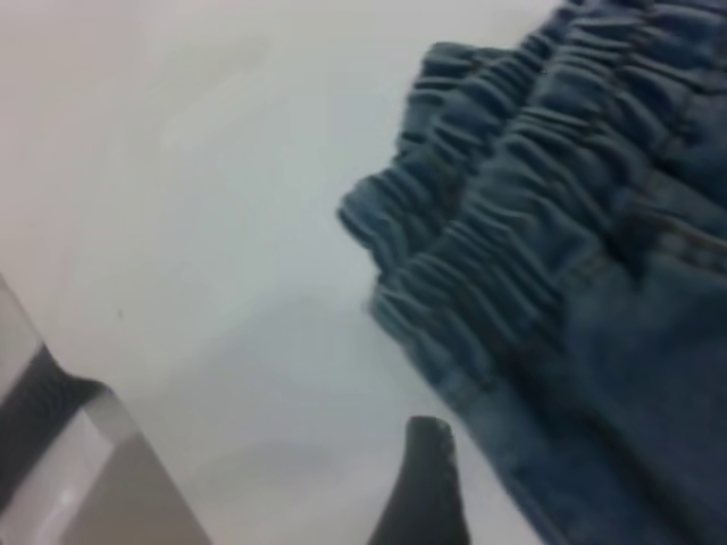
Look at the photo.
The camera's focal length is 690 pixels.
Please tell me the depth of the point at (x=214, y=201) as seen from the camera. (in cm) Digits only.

35.4

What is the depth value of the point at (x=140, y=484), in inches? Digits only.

13.8

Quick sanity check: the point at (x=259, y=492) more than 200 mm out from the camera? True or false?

true

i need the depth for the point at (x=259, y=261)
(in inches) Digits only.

12.9

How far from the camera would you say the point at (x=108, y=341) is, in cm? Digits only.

38.4

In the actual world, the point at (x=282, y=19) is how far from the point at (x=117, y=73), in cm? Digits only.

13.5

